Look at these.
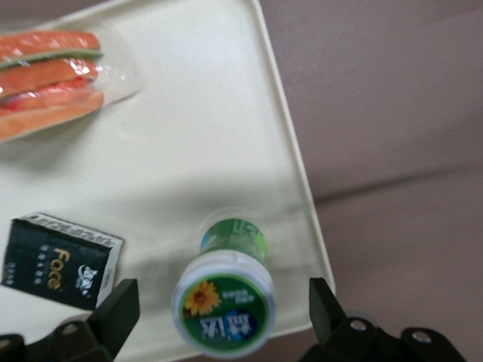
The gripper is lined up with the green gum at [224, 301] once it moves 0.0 centimetres left and 0.5 centimetres down.
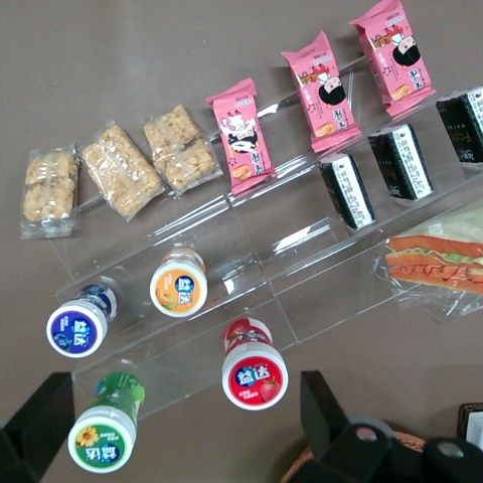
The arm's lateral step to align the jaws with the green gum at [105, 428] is 8.4 centimetres left.
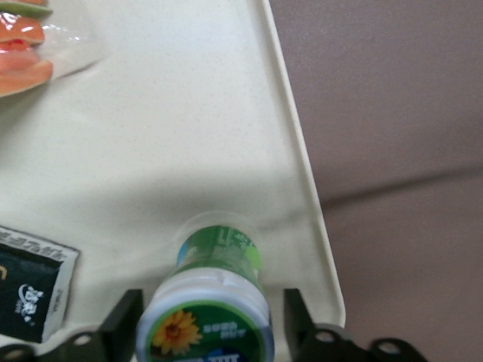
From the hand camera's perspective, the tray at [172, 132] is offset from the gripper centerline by 7.8 centimetres up.
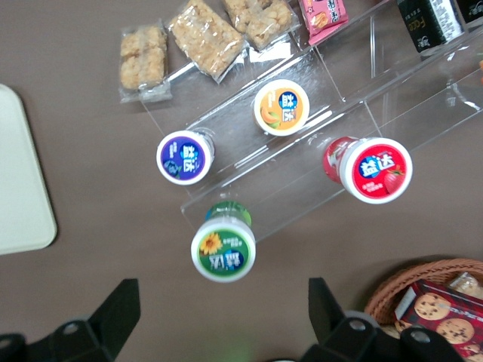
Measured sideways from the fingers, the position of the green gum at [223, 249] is 0.8 centimetres left.
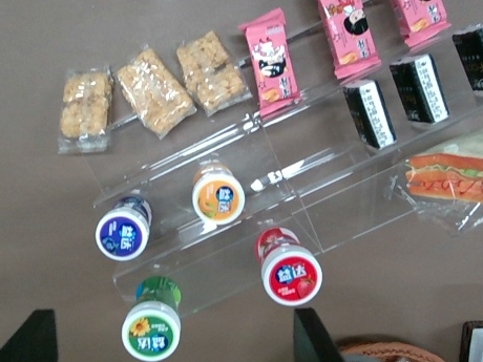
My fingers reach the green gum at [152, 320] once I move 3.9 centimetres left, 11.2 centimetres down and 21.0 centimetres forward.
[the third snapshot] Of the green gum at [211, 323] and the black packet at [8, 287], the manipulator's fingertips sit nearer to the green gum.
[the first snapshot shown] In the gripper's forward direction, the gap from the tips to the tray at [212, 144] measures 7.0 centimetres.
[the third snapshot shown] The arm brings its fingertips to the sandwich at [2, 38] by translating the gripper 10.2 centimetres left, 12.2 centimetres up and 1.8 centimetres forward.
